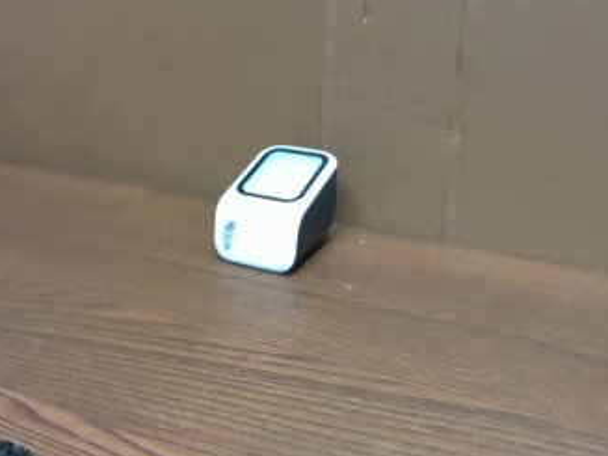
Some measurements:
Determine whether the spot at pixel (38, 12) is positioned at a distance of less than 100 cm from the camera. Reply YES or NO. YES
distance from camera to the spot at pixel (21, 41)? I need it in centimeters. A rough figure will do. About 85 cm
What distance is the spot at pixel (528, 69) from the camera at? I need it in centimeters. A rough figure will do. About 55 cm
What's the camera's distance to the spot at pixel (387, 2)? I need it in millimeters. About 588 mm
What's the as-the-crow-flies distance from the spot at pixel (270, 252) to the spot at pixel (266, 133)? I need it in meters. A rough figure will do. About 0.19 m
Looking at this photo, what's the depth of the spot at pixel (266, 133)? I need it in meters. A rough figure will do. About 0.70 m
